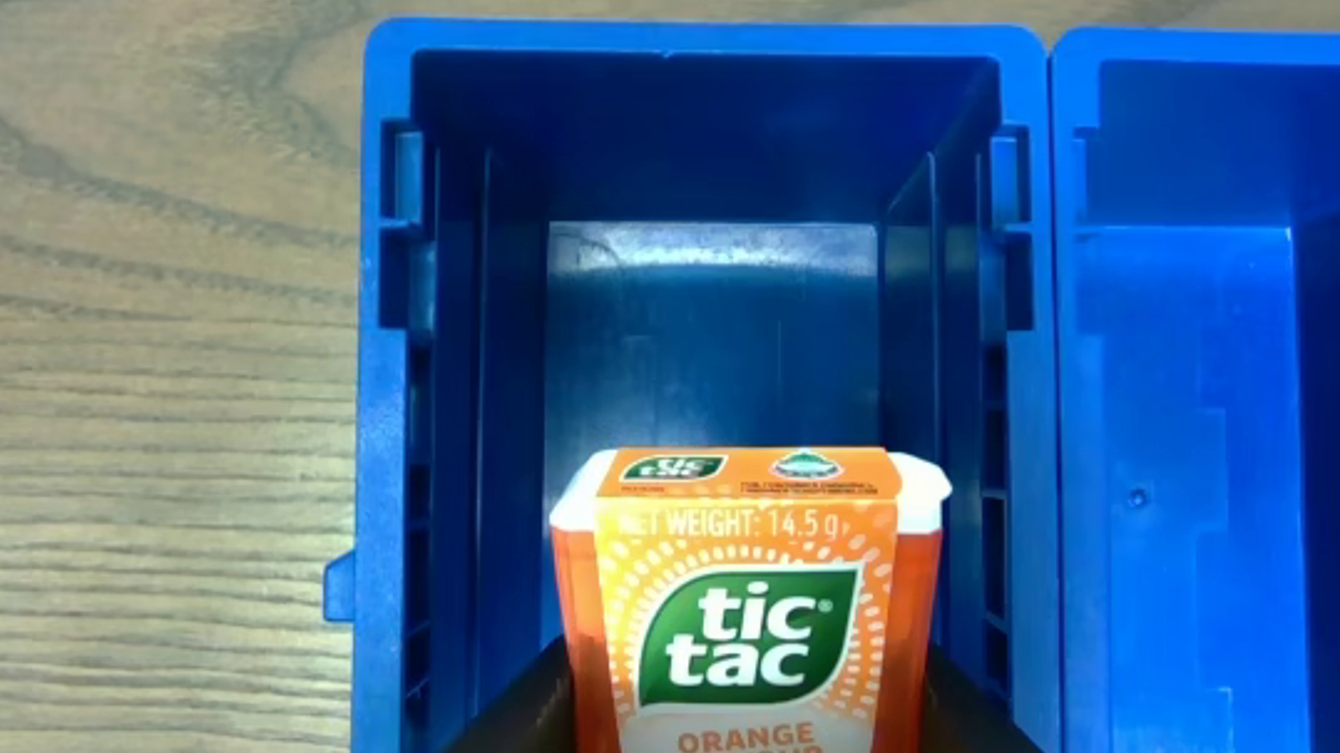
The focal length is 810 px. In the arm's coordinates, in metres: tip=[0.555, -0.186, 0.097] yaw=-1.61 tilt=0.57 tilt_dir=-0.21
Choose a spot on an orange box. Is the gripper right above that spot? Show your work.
Orange box: pixel (744, 555)
Spot straight below the gripper: (734, 690)
Error right in the picture ~ -0.001 m
Error up in the picture ~ 0.019 m
Picture right, in the arm's axes = (cos(yaw), sin(yaw)) = (cos(-1.61), sin(-1.61)) = (-0.039, -0.999)
Picture up, in the arm's axes = (-sin(yaw), cos(yaw)) = (0.999, -0.039)
Move = error right * picture right + error up * picture up = -0.001 * (-0.039, -0.999) + 0.019 * (0.999, -0.039) = (0.019, 0.000) m
New position = tip + move = (0.555, -0.186) + (0.019, 0.000) = (0.574, -0.186) m
Length of the move = sqrt(0.019**2 + 0.000**2) = 0.019 m
Lined up (within 0.02 m)? 0.019 < 0.02, so yes
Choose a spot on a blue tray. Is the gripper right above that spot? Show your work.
Blue tray: pixel (724, 242)
Spot straight below the gripper: (734, 690)
Error right in the picture ~ 0.001 m
Error up in the picture ~ 0.080 m
Picture right, in the arm's axes = (cos(yaw), sin(yaw)) = (cos(-1.61), sin(-1.61)) = (-0.039, -0.999)
Picture up, in the arm's axes = (-sin(yaw), cos(yaw)) = (0.999, -0.039)
Move = error right * picture right + error up * picture up = 0.001 * (-0.039, -0.999) + 0.080 * (0.999, -0.039) = (0.080, -0.004) m
New position = tip + move = (0.555, -0.186) + (0.080, -0.004) = (0.635, -0.190) m
Length of the move = sqrt(0.080**2 + (-0.004)**2) = 0.080 m
Lined up (within 0.02 m)? 0.080 >= 0.02, so no
